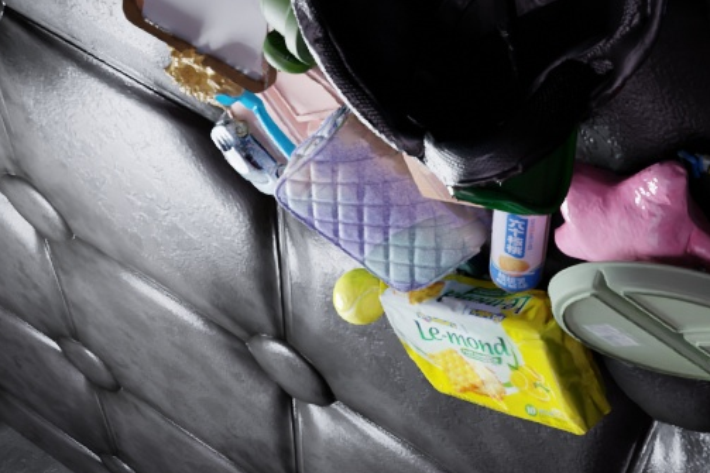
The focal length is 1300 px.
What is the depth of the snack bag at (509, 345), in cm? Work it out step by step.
Endpoints: (382, 307), (599, 372)
Physical size ≈ 23.4 cm
Size in pixels = √((599 - 382)² + (372 - 307)²) = 227 px
Depth = focal length × physical size / size in pixels = 1300 × 23.4 / 227 = 134.0 cm
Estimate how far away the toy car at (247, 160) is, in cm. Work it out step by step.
Endpoints: (215, 122), (276, 184)
Physical size ≈ 9.4 cm
Size in pixels = √((276 - 215)² + (184 - 122)²) = 87 px
Depth = focal length × physical size / size in pixels = 1300 × 9.4 / 87 = 140.5 cm
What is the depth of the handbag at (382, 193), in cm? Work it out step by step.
Endpoints: (299, 145), (462, 265)
Physical size ≈ 19.8 cm
Size in pixels = √((462 - 299)² + (265 - 145)²) = 202 px
Depth = focal length × physical size / size in pixels = 1300 × 19.8 / 202 = 127.4 cm
